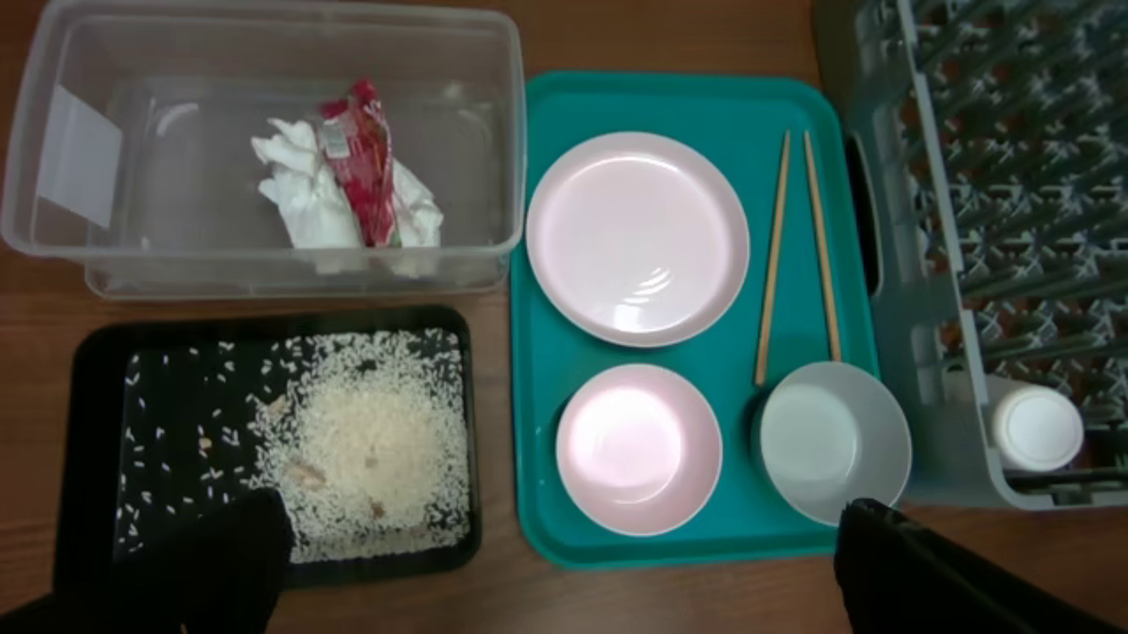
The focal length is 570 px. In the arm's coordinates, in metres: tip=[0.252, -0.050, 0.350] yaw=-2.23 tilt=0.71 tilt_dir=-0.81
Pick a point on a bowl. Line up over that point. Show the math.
Bowl: at (640, 430)
Where the gripper would land: (504, 473)
Offset right in the image: about 0.105 m
Offset up in the image: about 0.033 m
Image right, in the arm's axes = (cos(yaw), sin(yaw)) = (cos(-2.23), sin(-2.23)) = (-0.612, -0.790)
Image up, in the arm's axes = (-sin(yaw), cos(yaw)) = (0.790, -0.612)
Move = offset right * image right + offset up * image up = 0.105 * (-0.612, -0.790) + 0.033 * (0.790, -0.612) = (-0.038, -0.103) m
Target = tip + move = (0.252, -0.050) + (-0.038, -0.103) = (0.214, -0.153) m
Length of the move = sqrt((-0.038)^2 + (-0.103)^2) = 0.110 m
Lined up already (within 0.02 m)? 0.110 >= 0.02, so no
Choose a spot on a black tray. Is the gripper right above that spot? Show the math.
Black tray: at (108, 360)
Where the gripper would land: (504, 473)
Offset right in the image: about -0.285 m
Offset up in the image: about 0.075 m
Image right, in the arm's axes = (cos(yaw), sin(yaw)) = (cos(-2.23), sin(-2.23)) = (-0.612, -0.790)
Image up, in the arm's axes = (-sin(yaw), cos(yaw)) = (0.790, -0.612)
Move = offset right * image right + offset up * image up = -0.285 * (-0.612, -0.790) + 0.075 * (0.790, -0.612) = (0.234, 0.179) m
Target = tip + move = (0.252, -0.050) + (0.234, 0.179) = (0.486, 0.129) m
Length of the move = sqrt(0.234^2 + 0.179^2) = 0.295 m
Lined up (within 0.02 m)? 0.295 >= 0.02, so no
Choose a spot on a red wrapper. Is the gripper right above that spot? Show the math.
Red wrapper: at (355, 129)
Where the gripper would land: (504, 473)
Offset right in the image: about -0.125 m
Offset up in the image: about 0.256 m
Image right, in the arm's axes = (cos(yaw), sin(yaw)) = (cos(-2.23), sin(-2.23)) = (-0.612, -0.790)
Image up, in the arm's axes = (-sin(yaw), cos(yaw)) = (0.790, -0.612)
Move = offset right * image right + offset up * image up = -0.125 * (-0.612, -0.790) + 0.256 * (0.790, -0.612) = (0.279, -0.058) m
Target = tip + move = (0.252, -0.050) + (0.279, -0.058) = (0.531, -0.108) m
Length of the move = sqrt(0.279^2 + (-0.058)^2) = 0.285 m
Lined up (within 0.02 m)? 0.285 >= 0.02, so no
